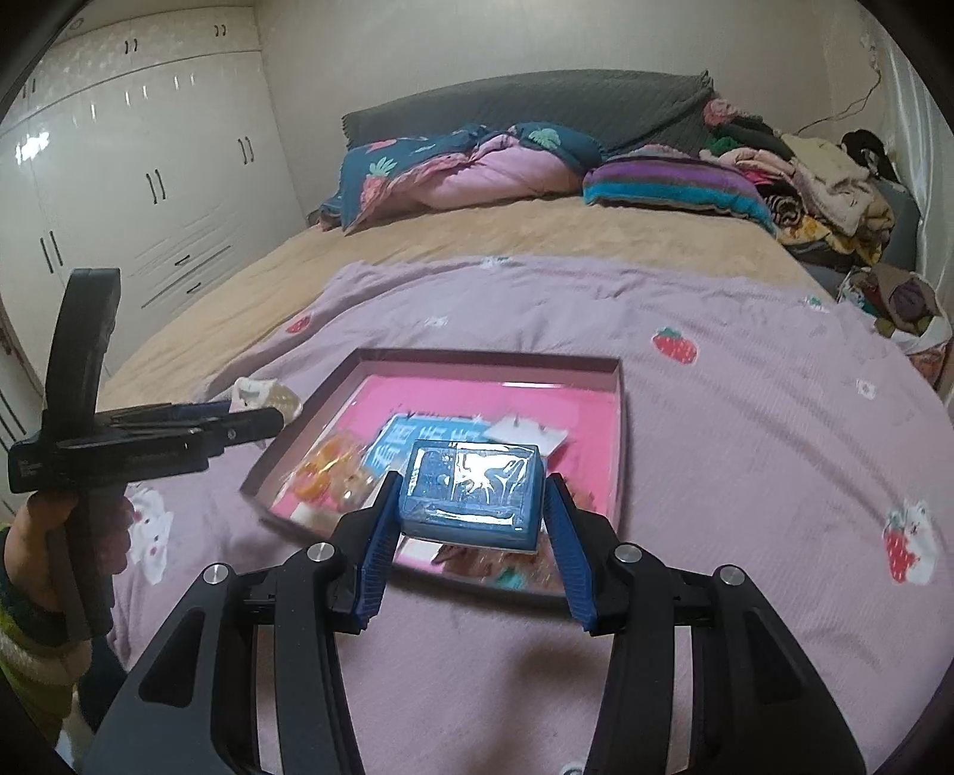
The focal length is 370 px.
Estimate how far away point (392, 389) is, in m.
0.408
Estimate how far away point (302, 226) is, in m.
2.507
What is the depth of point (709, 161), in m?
0.820
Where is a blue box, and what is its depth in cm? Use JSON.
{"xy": [471, 495], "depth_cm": 10.3}
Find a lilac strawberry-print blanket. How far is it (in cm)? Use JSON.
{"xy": [746, 430], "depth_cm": 26.3}
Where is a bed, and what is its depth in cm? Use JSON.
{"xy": [477, 239], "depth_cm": 83.8}
